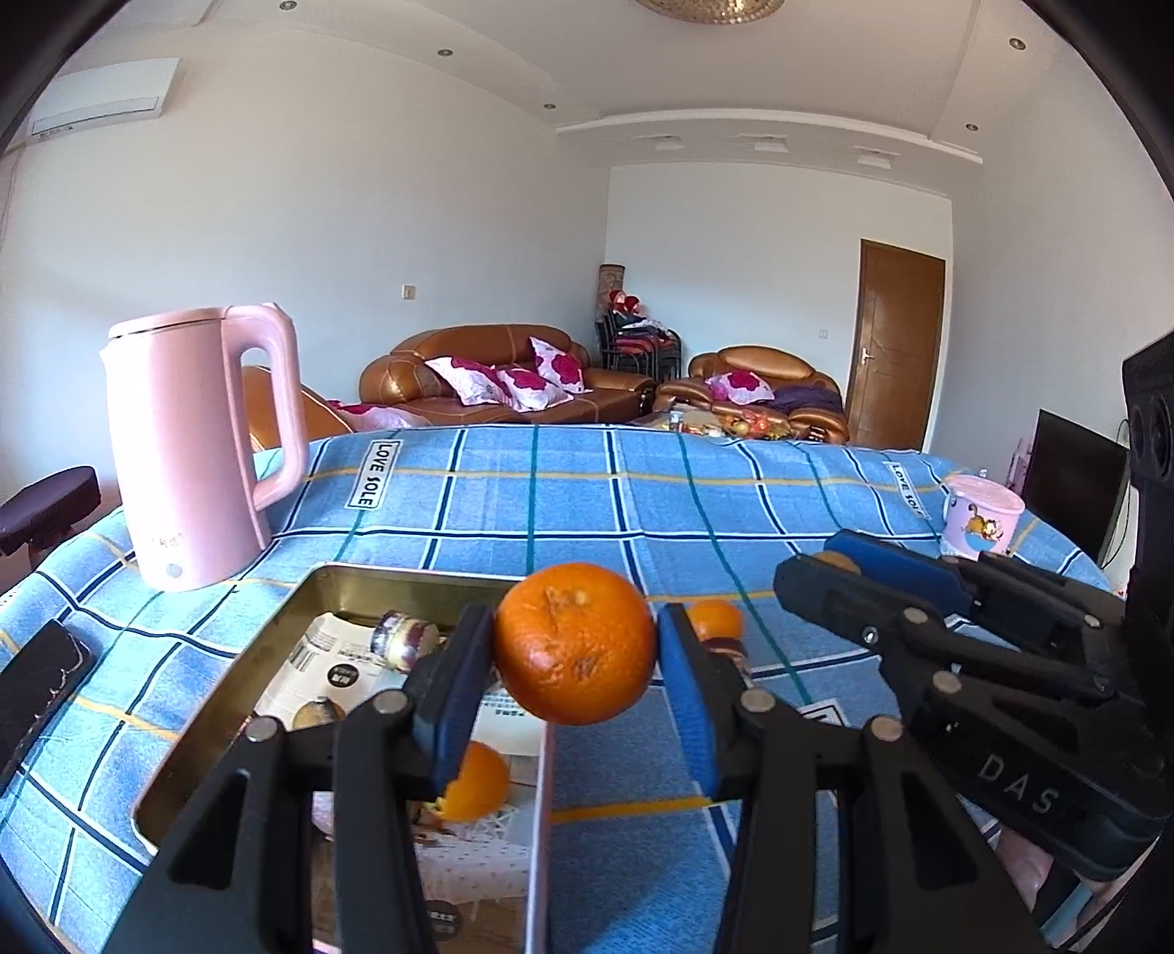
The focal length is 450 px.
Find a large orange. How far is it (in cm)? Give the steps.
Pixel: (577, 637)
Endpoints: (494, 643), (655, 643)
Size in pixels = 655 - 494 = 161 px
Physical size: about 4.1 cm
Distance from the camera = focal length * physical size / size in pixels = 450 * 4.1 / 161 = 11.5 cm
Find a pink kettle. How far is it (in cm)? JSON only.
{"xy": [193, 498], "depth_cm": 25.2}
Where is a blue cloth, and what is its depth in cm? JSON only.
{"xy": [695, 518], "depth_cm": 39.6}
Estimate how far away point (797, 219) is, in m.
3.203
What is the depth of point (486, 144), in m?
2.509
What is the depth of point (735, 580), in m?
0.327
